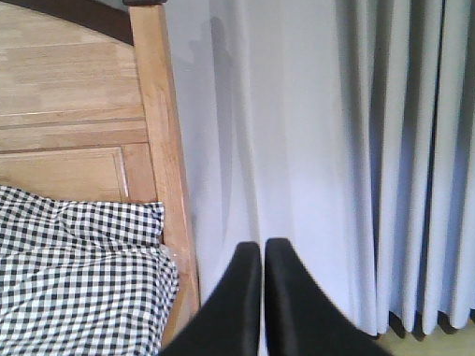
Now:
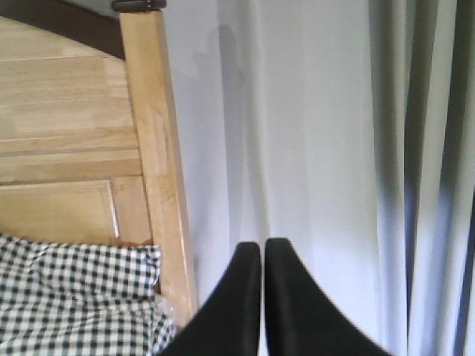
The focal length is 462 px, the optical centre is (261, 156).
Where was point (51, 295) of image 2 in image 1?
[74, 240]
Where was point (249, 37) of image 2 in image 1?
[236, 27]
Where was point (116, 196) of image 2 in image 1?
[126, 160]
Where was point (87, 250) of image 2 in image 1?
[102, 206]
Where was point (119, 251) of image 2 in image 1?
[129, 207]
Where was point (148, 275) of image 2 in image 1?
[153, 226]
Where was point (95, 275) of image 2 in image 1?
[110, 225]
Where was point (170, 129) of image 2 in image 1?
[171, 103]
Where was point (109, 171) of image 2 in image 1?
[120, 139]
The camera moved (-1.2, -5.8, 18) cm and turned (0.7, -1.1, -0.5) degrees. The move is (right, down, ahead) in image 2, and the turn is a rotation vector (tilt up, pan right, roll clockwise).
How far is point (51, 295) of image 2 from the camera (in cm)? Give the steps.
In image 1: (74, 240)
Lens distortion: small
With the camera's turn undone = (74, 240) rotated by (-0.7, 1.1, 0.5) degrees = (83, 244)
Disparity in y = 244 - 295 = -51 px
Pixels from centre = 244 - 156 = 88 px
Depth = (focal length × move down - pixels from centre × move ahead) / disparity = (462 × (-5.8) - 88 × 18) / (-51) = (-2679.6 - 1584) / (-51) = -4263.6 / (-51) = 83.6 cm
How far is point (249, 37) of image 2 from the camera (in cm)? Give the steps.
In image 1: (236, 27)
Lens distortion: small
With the camera's turn undone = (236, 27) rotated by (-0.7, 1.1, 0.5) degrees = (246, 33)
Disparity in y = 33 - 37 = -4 px, too small to triangulate
Estimated depth ≈ 88.6 cm
